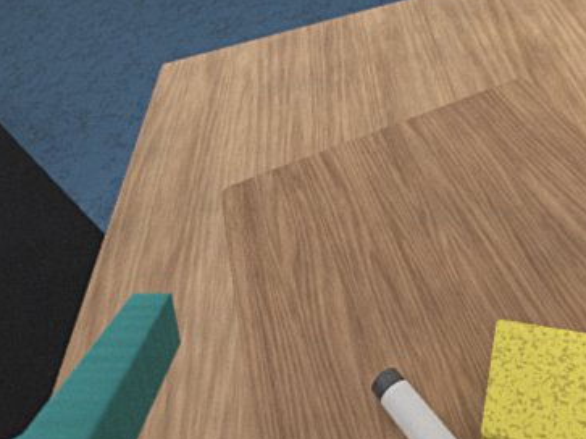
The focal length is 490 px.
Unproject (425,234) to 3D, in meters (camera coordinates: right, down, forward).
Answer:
(0.092, 0.010, 0.335)

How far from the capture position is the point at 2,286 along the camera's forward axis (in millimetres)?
658

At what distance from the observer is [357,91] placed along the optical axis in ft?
1.53

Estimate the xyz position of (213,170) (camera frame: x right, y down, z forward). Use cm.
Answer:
(-7.0, -4.5, 45.4)

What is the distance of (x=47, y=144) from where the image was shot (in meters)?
2.04

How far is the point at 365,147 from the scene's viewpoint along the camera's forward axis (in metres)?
0.41

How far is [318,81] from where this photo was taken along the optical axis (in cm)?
49.6

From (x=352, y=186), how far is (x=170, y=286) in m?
0.16

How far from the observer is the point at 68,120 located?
212.2 cm

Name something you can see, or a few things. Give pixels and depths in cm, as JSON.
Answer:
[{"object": "sponge", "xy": [583, 417], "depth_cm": 21.0}]

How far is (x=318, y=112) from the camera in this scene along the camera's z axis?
463 millimetres

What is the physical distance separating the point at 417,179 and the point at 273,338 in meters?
0.16

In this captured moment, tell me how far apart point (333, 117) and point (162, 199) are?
17.0 cm

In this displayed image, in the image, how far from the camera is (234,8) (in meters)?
2.37
